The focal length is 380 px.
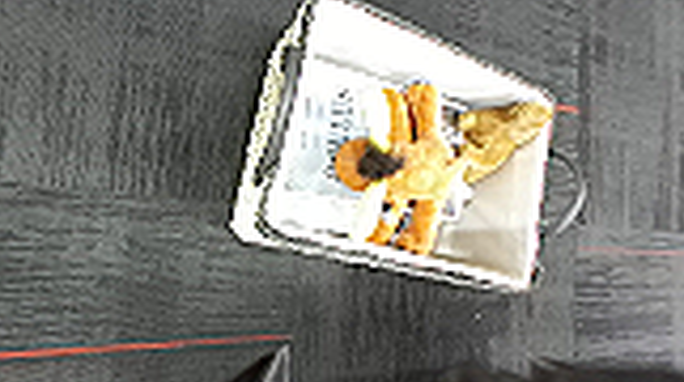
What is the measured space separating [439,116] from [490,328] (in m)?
0.44

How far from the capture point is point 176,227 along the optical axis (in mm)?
498

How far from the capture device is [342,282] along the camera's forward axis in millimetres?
595

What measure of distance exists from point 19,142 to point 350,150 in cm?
38.4

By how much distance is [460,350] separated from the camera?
685 millimetres

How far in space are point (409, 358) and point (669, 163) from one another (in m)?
0.88

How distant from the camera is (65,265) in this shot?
17.46 inches

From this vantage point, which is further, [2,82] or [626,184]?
[626,184]

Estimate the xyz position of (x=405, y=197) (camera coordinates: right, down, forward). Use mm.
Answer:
(80, 8, 483)

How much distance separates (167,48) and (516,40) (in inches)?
25.66

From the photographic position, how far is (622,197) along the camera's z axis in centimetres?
89.7

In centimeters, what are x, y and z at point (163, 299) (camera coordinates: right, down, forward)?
(-23.2, 14.1, 48.6)

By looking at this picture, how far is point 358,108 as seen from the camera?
1.667 feet

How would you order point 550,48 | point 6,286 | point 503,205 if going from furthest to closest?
1. point 550,48
2. point 503,205
3. point 6,286

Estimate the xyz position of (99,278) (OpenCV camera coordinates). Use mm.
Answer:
(-298, 107, 457)

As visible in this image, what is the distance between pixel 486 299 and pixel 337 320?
308 mm

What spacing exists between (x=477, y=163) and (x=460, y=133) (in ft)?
0.17

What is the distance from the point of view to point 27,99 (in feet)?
1.44

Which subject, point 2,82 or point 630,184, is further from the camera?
point 630,184

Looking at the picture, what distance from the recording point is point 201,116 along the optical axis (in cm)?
52.0

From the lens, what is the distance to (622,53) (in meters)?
0.92

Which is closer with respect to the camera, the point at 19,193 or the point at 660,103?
the point at 19,193

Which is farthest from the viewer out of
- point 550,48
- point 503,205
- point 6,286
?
point 550,48
